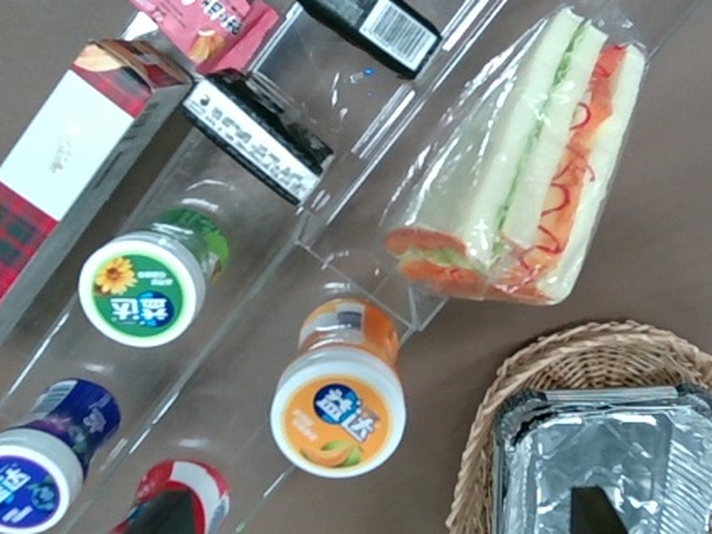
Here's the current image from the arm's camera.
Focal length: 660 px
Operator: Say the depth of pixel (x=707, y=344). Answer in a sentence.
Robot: From the lens, pixel (x=707, y=344) is about 19.6 inches away.
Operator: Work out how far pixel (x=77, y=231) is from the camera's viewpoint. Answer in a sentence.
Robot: Along the camera's viewing axis, pixel (x=77, y=231) is 17.5 inches out.
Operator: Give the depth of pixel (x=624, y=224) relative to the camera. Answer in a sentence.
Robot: Pixel (x=624, y=224) appears at a camera distance of 18.6 inches.
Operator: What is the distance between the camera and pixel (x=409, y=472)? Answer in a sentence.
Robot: The camera sees pixel (x=409, y=472) at a depth of 21.3 inches.
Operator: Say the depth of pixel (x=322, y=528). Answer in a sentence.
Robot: In camera coordinates, pixel (x=322, y=528) has a depth of 22.0 inches.
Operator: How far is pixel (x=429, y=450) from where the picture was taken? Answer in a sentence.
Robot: Pixel (x=429, y=450) is at a depth of 21.0 inches.
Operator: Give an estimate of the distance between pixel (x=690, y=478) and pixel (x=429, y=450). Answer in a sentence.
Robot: distance from pixel (x=690, y=478) to pixel (x=429, y=450) is roughly 7.9 inches
